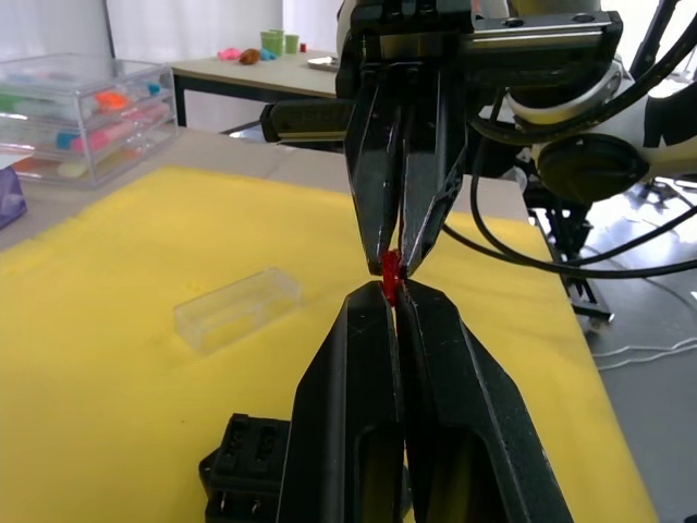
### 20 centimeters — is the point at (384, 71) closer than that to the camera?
Yes

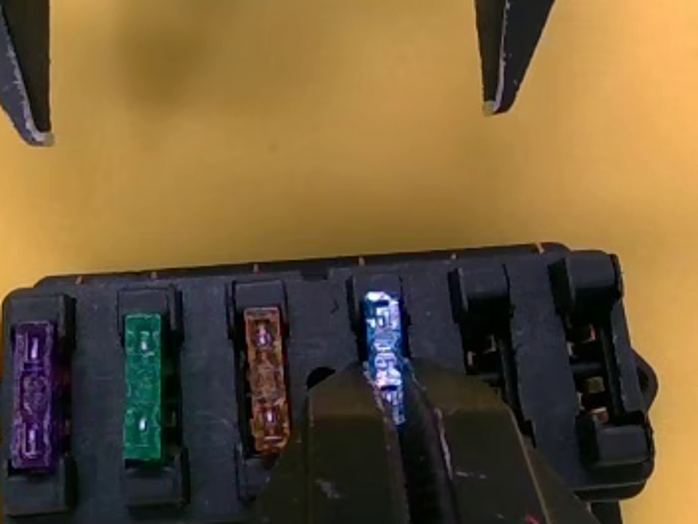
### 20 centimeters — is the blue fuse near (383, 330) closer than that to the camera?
Yes

